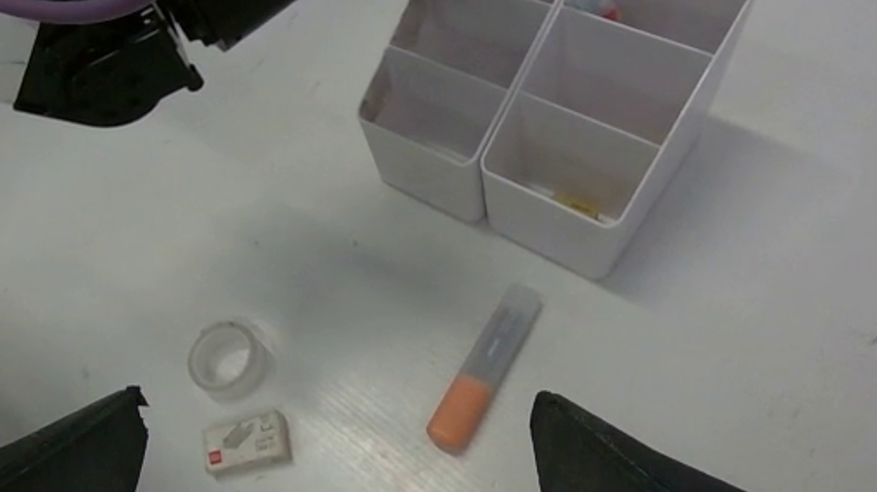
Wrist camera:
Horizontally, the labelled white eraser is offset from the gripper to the left.
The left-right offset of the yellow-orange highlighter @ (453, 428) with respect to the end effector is 6 cm right.
